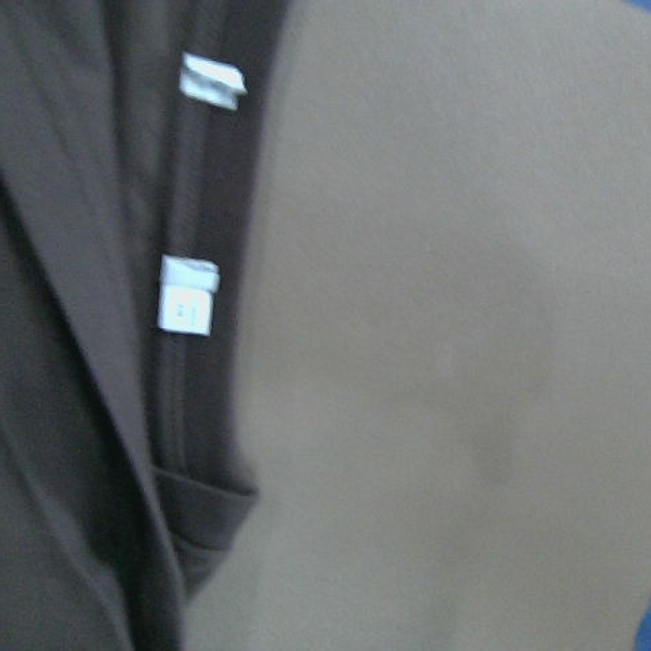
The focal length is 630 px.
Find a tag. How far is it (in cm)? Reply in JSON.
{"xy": [212, 82], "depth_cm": 15.8}
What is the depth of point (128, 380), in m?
0.168
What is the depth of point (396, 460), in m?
0.191
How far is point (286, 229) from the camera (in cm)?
17.2
